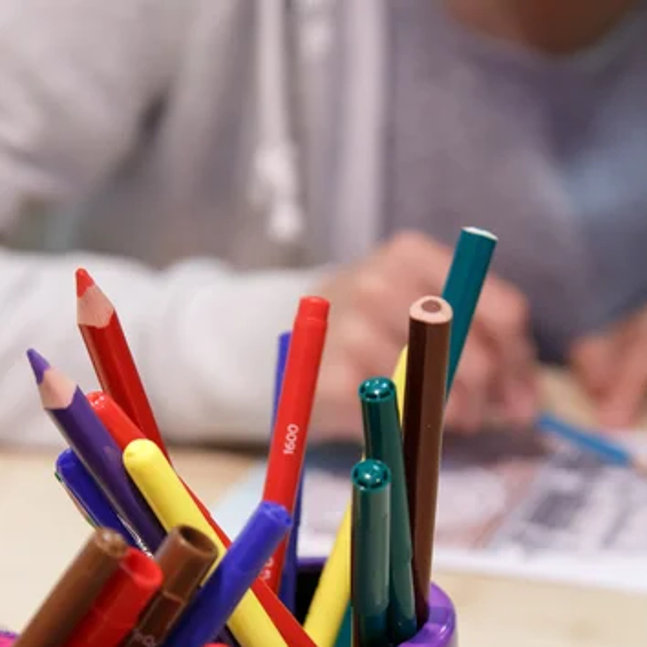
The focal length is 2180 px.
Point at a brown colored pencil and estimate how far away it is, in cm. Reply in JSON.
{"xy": [426, 432], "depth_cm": 58.5}
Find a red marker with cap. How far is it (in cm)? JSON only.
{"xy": [293, 417], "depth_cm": 61.7}
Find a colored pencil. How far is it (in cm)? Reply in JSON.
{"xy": [463, 309], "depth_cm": 62.0}
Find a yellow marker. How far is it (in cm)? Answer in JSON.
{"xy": [339, 563], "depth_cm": 62.9}
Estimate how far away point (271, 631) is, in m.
0.588
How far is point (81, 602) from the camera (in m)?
0.510
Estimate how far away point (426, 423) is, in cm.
58.3
